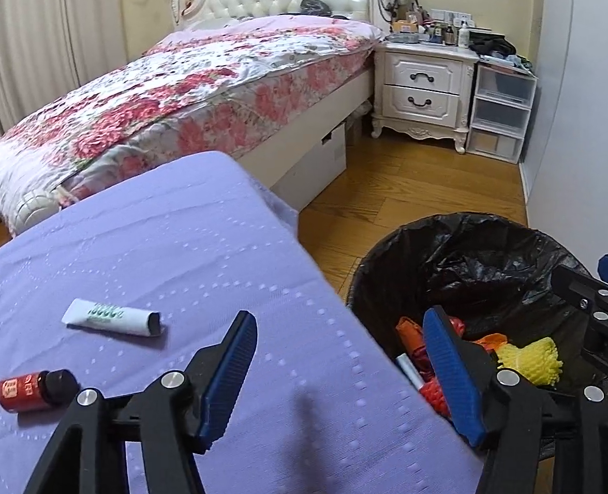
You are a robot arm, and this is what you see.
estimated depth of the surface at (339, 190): 1.376 m
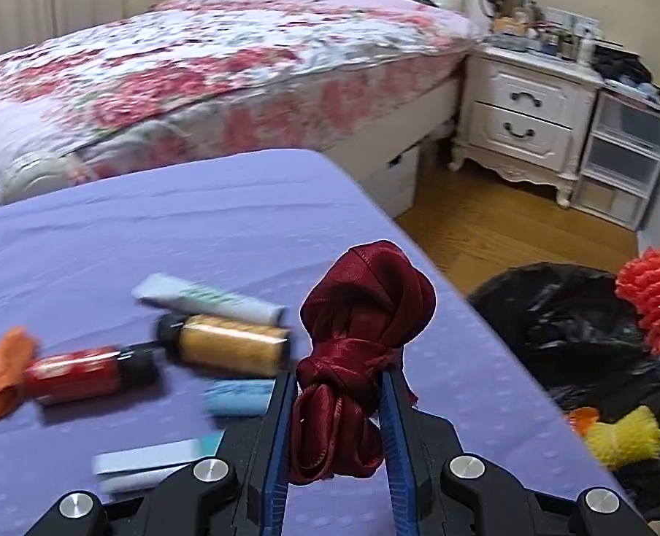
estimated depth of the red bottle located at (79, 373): 0.184 m
